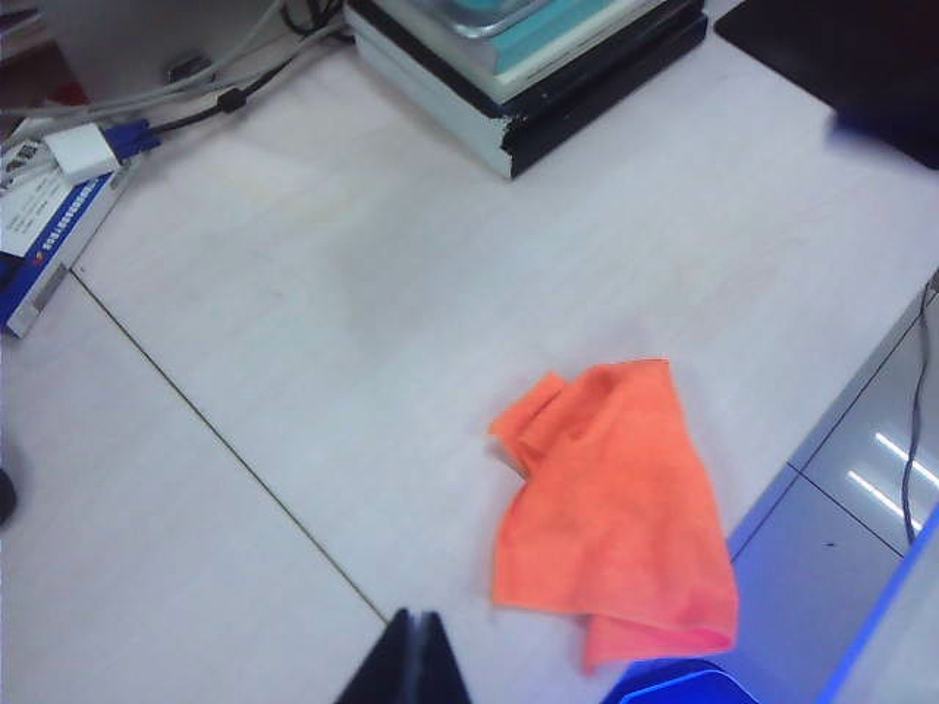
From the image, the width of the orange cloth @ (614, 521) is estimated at 14.4 centimetres.
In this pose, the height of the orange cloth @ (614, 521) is 3.6 centimetres.
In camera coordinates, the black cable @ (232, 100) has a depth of 58.3 centimetres.
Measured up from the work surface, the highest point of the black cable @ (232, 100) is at 2.6 centimetres.
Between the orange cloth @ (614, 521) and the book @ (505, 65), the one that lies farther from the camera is the book.
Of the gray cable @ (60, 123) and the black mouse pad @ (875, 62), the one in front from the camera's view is the gray cable.
